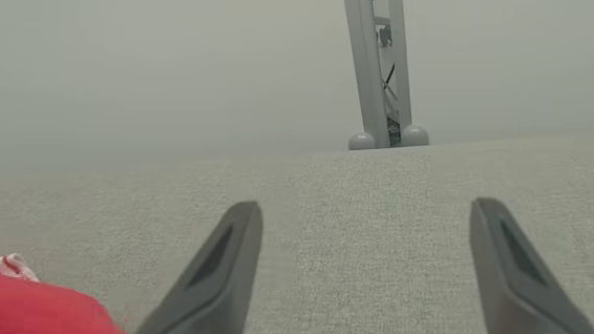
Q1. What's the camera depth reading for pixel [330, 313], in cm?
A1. 27.4

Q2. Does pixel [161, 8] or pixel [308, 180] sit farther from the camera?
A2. pixel [161, 8]

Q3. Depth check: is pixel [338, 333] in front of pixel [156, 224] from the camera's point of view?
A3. yep

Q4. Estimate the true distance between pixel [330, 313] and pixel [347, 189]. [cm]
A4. 13.1

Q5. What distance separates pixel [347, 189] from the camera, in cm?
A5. 38.9

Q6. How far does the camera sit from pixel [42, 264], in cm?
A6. 36.9

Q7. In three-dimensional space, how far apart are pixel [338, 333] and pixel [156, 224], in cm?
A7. 18.1

